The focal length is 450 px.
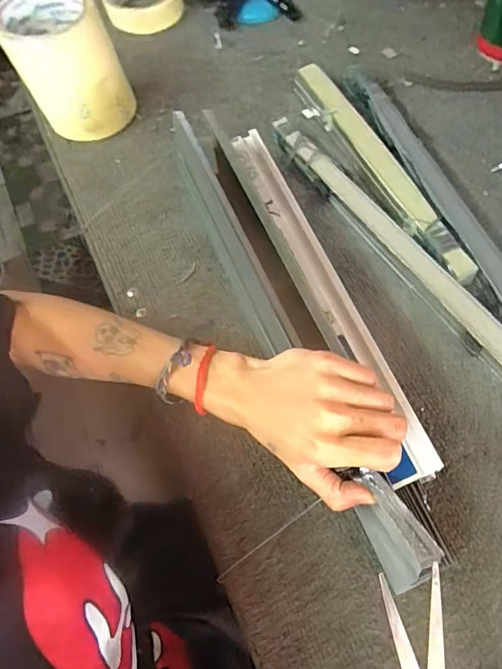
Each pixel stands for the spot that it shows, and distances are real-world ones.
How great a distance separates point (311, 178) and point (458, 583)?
15.48 inches

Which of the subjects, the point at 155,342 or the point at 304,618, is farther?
the point at 155,342

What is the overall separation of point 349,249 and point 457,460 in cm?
22.3

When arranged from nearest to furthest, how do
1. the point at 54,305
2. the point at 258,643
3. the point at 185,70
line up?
the point at 258,643
the point at 54,305
the point at 185,70

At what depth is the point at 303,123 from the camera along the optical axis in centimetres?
54.8

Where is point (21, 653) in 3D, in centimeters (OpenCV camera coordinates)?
(-9.7, 13.9, 19.4)

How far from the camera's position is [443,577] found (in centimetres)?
27.0

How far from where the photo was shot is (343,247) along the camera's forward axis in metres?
0.441

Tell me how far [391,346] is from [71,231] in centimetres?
183.5

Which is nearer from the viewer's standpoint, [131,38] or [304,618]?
[304,618]

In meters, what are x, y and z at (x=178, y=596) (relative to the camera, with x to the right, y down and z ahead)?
(-0.066, 0.248, 0.403)

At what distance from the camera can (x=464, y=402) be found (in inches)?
13.19

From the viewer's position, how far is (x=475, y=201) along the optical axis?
448 mm

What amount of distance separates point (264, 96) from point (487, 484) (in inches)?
19.43

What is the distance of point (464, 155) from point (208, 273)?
0.967 ft

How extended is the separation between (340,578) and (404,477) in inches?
3.31

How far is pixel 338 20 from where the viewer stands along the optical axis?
633 mm

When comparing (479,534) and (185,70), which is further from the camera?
(185,70)

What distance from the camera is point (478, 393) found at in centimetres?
33.7

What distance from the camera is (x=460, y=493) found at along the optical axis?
298 millimetres

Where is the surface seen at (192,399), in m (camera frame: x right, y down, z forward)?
(-0.036, 0.049, 0.319)

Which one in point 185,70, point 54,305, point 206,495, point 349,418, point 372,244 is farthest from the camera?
point 185,70

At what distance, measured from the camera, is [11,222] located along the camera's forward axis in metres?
2.054
